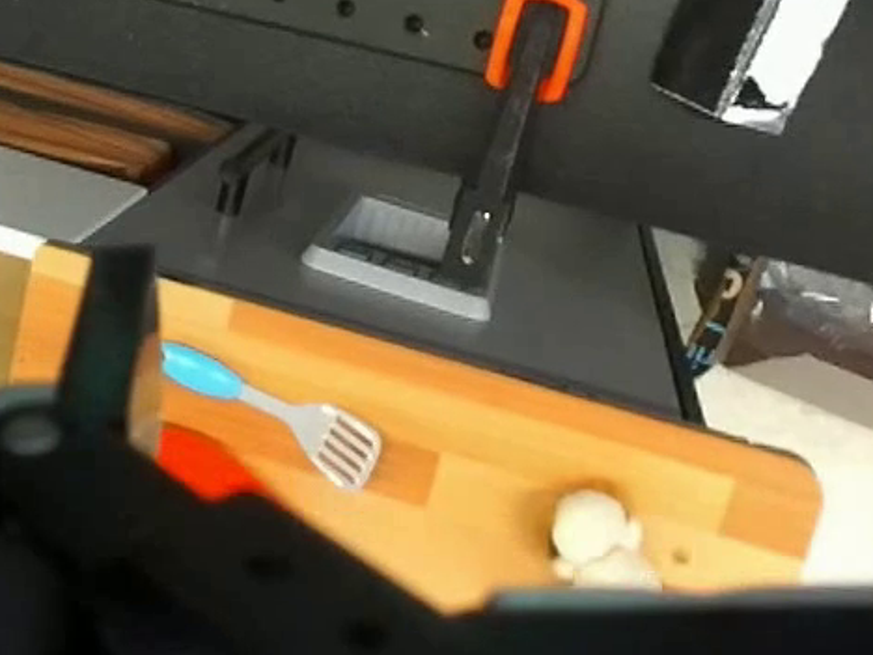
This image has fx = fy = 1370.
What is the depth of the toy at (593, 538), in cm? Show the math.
True span ≈ 4.2 cm
Edges: (550, 536), (641, 541)
Apparent span = √((641 - 550)² + (541 - 536)²) = 91 px
Depth = focal length × true span / apparent span = 1370 × 4.2 / 91 = 63.2 cm
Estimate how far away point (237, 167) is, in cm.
86.4
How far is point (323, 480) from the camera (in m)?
0.687
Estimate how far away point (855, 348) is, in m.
0.990
